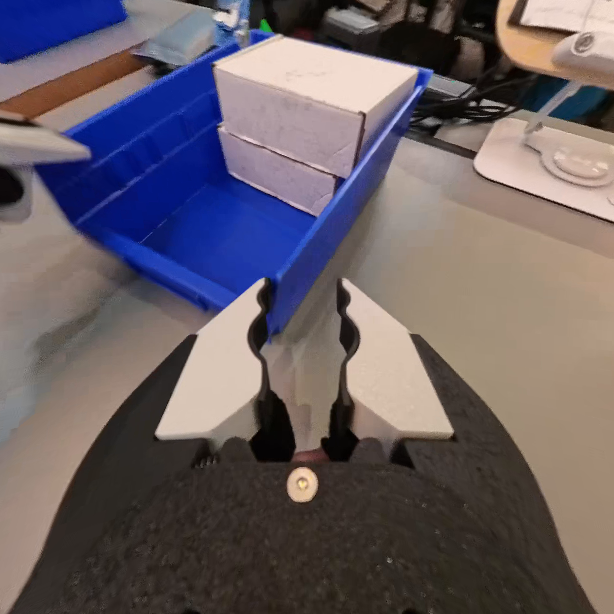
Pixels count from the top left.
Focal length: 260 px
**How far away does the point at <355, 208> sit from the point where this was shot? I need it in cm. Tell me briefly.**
Roughly 23.6 centimetres.

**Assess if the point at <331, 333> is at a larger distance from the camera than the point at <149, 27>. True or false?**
False

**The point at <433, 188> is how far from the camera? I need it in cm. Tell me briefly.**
32.4 centimetres, roughly.

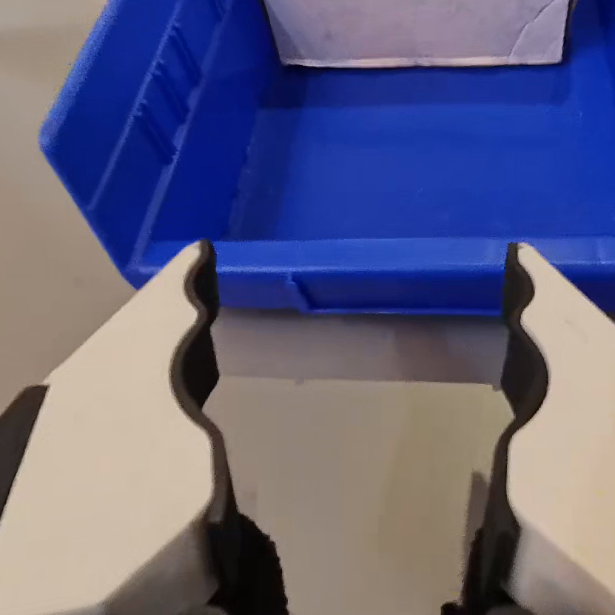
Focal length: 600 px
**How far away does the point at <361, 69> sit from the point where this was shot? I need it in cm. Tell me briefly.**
Roughly 32.8 centimetres.

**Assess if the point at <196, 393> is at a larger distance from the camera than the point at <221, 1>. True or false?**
False

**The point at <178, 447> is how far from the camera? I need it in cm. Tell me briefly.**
8.2 centimetres, roughly.

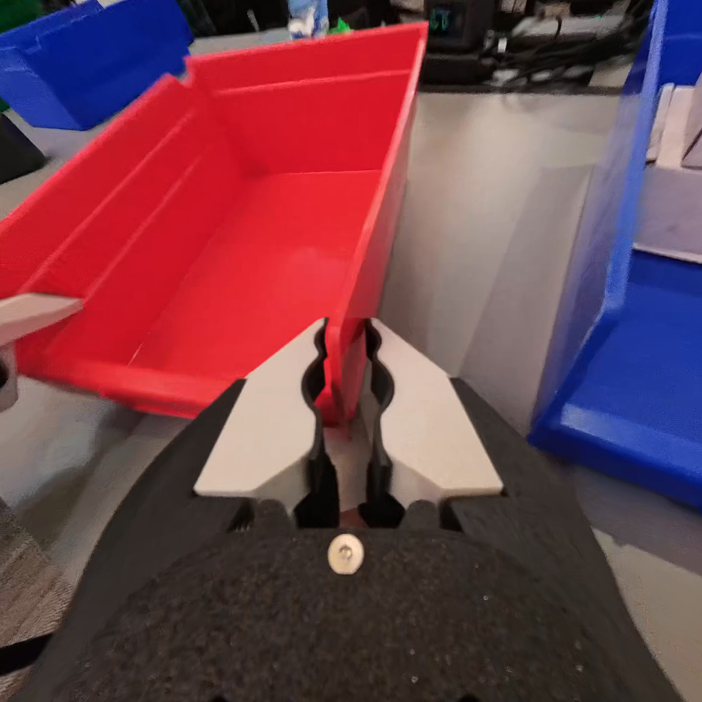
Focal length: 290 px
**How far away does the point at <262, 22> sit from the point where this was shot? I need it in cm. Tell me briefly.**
Roughly 153.9 centimetres.

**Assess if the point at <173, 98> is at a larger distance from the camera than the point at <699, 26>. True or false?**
True

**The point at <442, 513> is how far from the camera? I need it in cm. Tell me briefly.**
6.3 centimetres, roughly.

